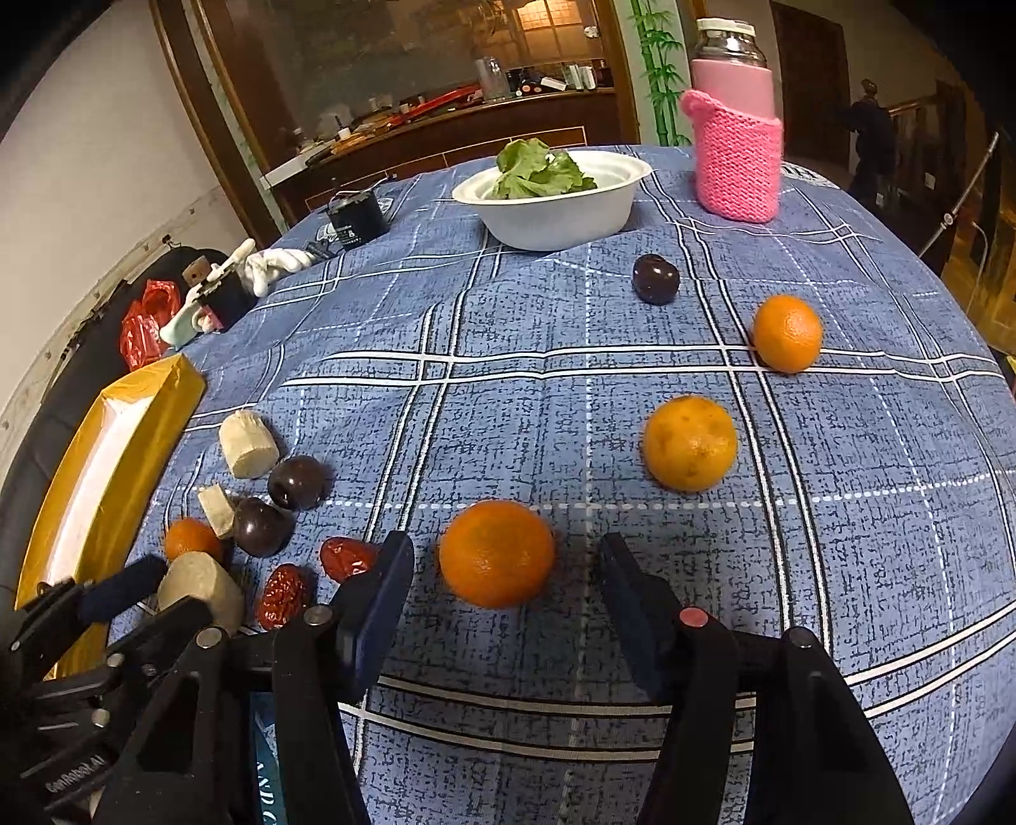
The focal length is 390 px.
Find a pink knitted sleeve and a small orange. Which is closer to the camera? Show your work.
Pink knitted sleeve: at (738, 150), depth ≈ 19.5 cm
Small orange: at (495, 551), depth ≈ 10.6 cm
Compare the depths: 10.6 < 19.5
Closer to the camera: small orange
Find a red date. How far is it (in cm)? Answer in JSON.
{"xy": [343, 556], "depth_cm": 12.7}
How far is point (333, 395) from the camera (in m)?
0.198
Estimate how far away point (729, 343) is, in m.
0.168
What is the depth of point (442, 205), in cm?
37.7
